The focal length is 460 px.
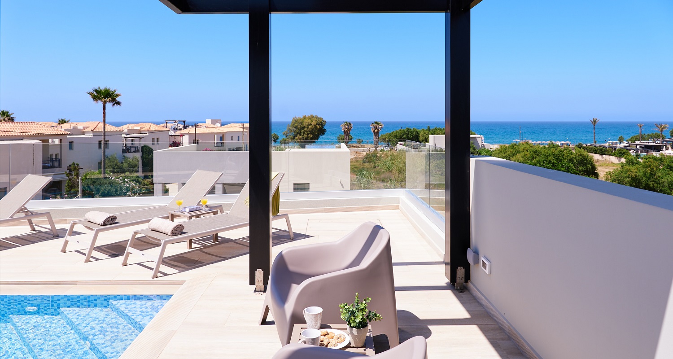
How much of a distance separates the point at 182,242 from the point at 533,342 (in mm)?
4647

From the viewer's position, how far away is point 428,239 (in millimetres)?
5867

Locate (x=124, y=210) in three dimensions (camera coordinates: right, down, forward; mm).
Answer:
(-3507, 516, 7602)

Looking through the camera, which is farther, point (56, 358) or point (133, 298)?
point (133, 298)

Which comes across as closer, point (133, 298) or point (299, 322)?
point (299, 322)

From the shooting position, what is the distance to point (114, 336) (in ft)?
11.5

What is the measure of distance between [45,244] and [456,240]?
5.12 meters

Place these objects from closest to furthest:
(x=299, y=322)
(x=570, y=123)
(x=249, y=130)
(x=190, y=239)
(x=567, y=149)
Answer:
(x=299, y=322)
(x=249, y=130)
(x=190, y=239)
(x=567, y=149)
(x=570, y=123)

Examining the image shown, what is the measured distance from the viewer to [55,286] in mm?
4273

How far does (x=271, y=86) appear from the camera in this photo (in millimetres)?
3980

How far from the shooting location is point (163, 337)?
309 centimetres

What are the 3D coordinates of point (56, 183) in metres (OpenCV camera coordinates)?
(-4.56, 0.07, 7.49)

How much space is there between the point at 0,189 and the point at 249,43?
576 cm

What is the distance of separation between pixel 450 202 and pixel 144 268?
3.24 metres

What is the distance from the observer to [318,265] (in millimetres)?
3316

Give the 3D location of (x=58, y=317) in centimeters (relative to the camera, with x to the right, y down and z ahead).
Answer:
(-229, 114, 379)

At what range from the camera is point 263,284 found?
3992mm

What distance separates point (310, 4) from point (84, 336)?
3215mm

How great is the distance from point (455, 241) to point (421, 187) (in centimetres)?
269

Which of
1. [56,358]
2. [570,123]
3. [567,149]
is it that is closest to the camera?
[56,358]

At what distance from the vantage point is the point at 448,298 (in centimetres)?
383

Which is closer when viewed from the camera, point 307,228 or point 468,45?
point 468,45

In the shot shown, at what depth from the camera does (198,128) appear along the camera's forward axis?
22266mm
